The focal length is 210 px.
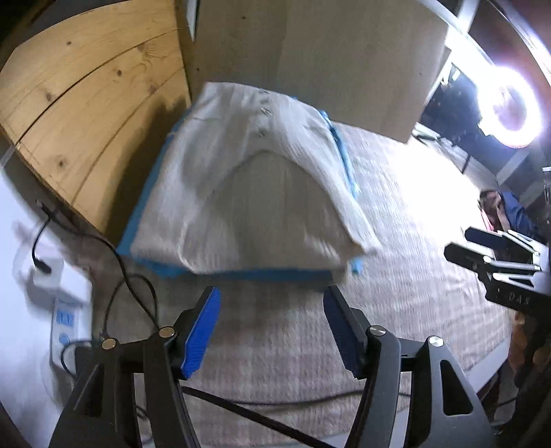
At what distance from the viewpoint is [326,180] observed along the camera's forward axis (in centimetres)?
19.8

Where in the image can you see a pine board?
[86, 114]

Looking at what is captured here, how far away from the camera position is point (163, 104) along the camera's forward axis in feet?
0.888

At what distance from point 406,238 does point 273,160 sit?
9.89 inches

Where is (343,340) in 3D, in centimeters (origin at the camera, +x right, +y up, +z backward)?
(3.1, -4.8, -8.0)

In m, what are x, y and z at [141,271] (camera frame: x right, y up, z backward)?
(-0.152, -0.045, -0.204)

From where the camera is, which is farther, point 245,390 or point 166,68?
point 166,68

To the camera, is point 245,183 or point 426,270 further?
point 426,270

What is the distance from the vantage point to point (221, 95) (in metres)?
0.248

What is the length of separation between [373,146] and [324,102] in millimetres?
145

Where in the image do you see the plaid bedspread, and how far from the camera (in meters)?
[396, 248], 0.283 meters

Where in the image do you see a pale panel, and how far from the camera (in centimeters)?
(327, 59), 30.9 centimeters

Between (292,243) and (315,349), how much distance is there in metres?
0.120

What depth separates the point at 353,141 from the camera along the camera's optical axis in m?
0.399

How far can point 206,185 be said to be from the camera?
201 mm

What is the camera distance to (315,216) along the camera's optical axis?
0.188 m

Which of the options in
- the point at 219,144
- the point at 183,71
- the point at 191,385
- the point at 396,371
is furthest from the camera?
the point at 183,71

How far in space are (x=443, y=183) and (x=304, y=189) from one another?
0.492 metres

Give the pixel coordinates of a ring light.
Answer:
(510, 107)

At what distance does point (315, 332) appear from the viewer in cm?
20.9

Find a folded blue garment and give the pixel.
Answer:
[241, 276]

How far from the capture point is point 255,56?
30.4 cm
